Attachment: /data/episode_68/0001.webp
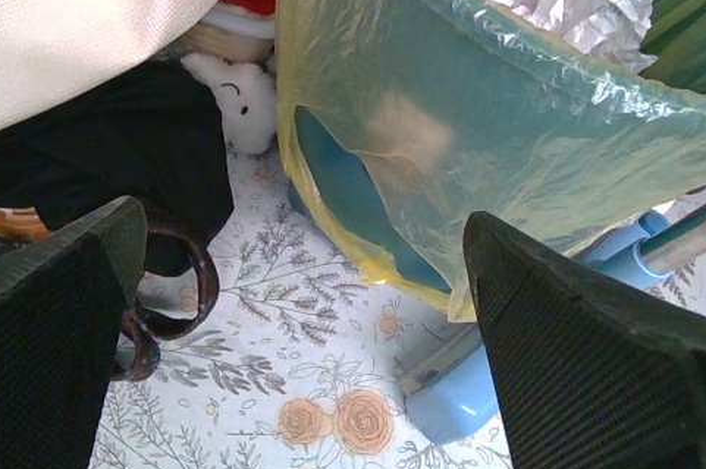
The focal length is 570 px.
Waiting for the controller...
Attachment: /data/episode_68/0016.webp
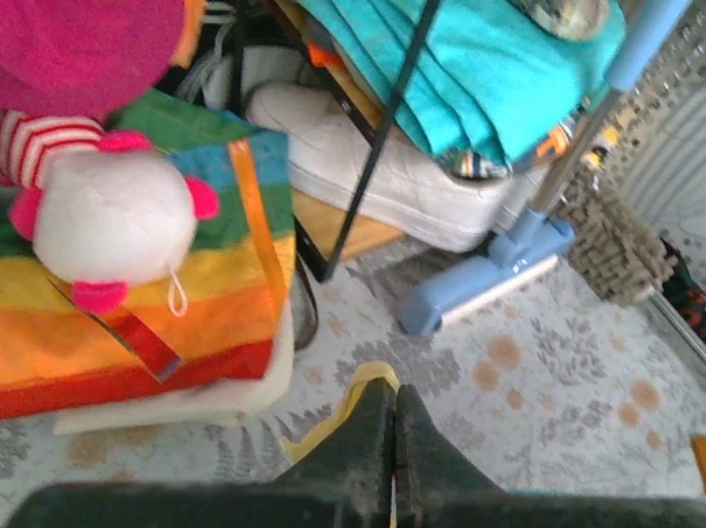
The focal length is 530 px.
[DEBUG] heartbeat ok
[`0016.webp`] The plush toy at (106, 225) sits 33.3 cm from the gripper's fingertips.
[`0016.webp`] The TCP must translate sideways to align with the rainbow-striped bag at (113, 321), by 22.7 cm to the left.
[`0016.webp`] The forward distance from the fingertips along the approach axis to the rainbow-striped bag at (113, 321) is 18.2 cm.
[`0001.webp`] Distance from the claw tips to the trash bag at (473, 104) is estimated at 7.1 cm.
